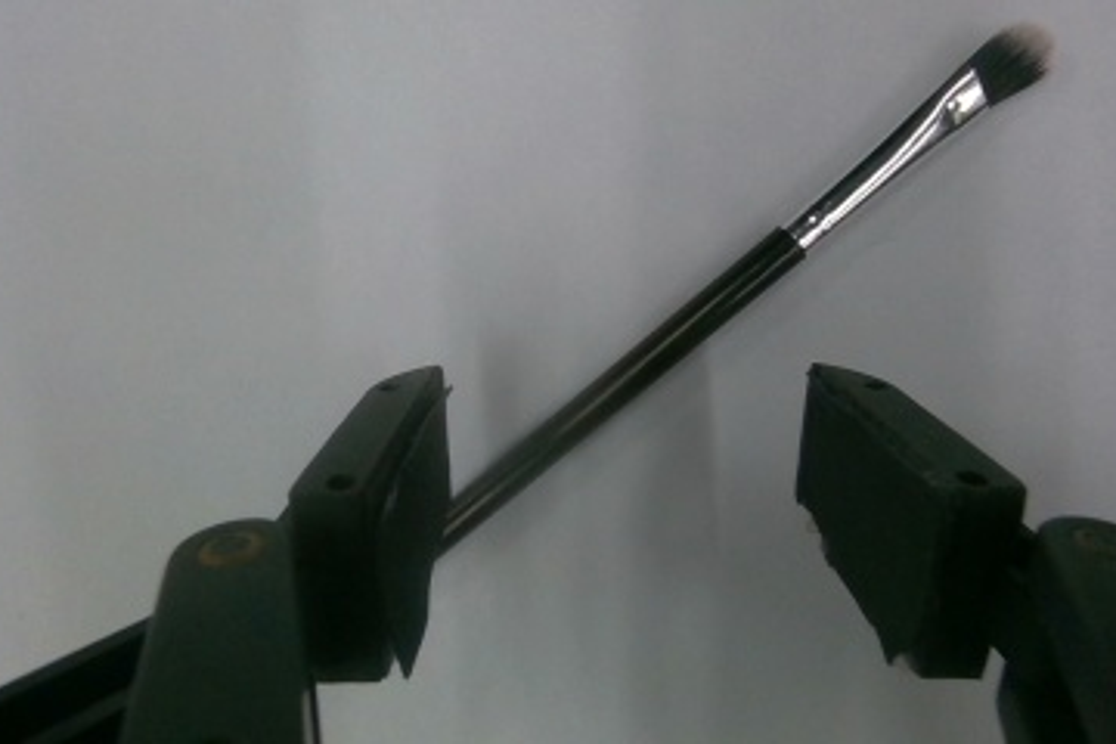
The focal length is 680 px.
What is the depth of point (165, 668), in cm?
5.1
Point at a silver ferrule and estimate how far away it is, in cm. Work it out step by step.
Position in the image: (956, 103)
Endpoints: (796, 236), (977, 85)
Size in the image = √((977 − 796)² + (236 − 85)²) = 236 px
Physical size ≈ 4.2 cm
Depth = focal length × physical size / size in the image = 680 × 4.2 / 236 = 12.1 cm
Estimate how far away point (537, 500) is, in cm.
13.3
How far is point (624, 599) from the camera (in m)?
0.134
